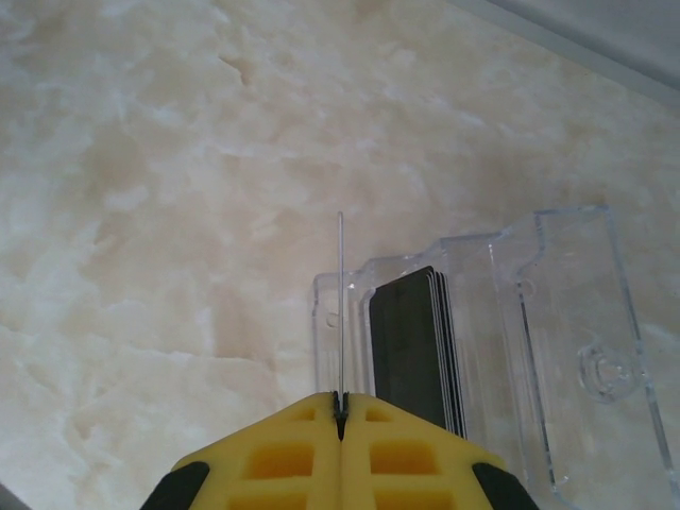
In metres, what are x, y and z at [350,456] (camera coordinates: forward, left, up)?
(0.065, -0.002, -0.031)

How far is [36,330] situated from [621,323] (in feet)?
1.006

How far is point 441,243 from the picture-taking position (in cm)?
22.8

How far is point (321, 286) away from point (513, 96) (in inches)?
6.44

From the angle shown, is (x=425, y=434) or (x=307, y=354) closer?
(x=425, y=434)

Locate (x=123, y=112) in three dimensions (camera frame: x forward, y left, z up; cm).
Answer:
(25.3, 13.2, 9.0)

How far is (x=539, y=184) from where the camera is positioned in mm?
236

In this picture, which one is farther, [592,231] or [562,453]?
[592,231]

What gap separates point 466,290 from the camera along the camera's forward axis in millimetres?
221

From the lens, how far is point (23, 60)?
0.264m

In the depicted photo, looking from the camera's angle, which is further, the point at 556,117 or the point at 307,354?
the point at 556,117

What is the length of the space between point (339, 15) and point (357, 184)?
0.120m

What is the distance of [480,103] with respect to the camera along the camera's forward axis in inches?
9.83

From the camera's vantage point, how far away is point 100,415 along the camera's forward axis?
20.7cm

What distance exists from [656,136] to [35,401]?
14.59 inches

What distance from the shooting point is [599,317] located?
21.6 cm

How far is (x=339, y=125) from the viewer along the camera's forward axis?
248 mm

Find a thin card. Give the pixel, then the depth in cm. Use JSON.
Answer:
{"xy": [340, 308], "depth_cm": 21.9}
